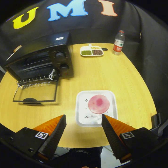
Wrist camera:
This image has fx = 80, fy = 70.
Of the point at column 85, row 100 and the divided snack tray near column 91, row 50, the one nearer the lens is the point at column 85, row 100.
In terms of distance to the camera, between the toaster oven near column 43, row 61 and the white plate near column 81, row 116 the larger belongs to the toaster oven.
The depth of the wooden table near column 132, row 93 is 285 mm.
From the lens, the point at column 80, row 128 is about 213 mm away.
